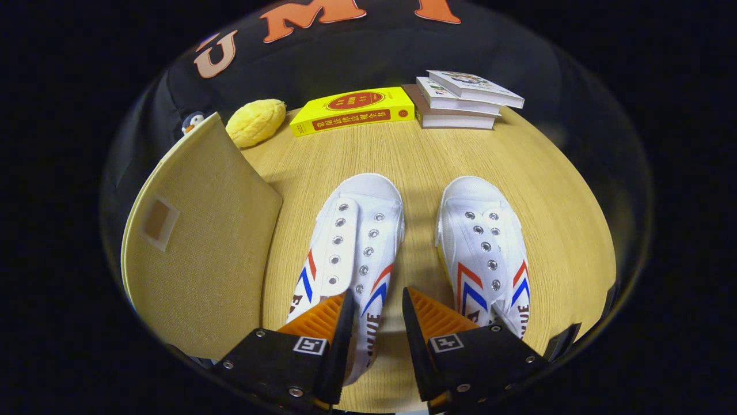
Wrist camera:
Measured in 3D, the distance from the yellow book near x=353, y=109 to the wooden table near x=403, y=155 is 7 in.
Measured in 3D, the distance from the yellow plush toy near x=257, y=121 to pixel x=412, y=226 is 17 in.
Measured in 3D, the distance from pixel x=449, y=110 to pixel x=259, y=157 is 16 in.
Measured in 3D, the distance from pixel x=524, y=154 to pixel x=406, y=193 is 10 in.
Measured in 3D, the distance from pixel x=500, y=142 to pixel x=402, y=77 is 18 in.
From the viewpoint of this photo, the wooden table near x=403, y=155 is 11 in away.
